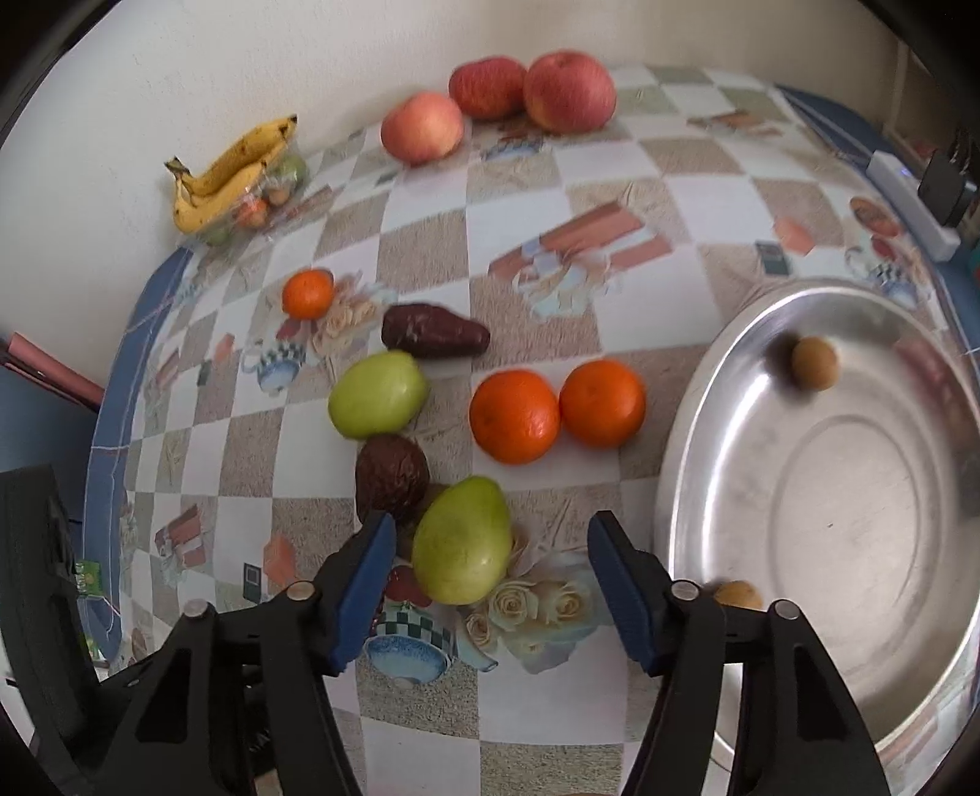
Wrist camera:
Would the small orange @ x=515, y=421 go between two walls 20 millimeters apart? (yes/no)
No
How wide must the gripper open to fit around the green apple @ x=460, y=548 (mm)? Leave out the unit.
38
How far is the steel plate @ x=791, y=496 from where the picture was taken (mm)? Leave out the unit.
126
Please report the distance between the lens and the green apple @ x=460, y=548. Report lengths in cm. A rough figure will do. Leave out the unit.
13
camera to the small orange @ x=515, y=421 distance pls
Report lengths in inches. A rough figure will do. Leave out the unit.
6
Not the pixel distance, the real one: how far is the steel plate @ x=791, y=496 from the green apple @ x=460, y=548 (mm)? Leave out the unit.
147
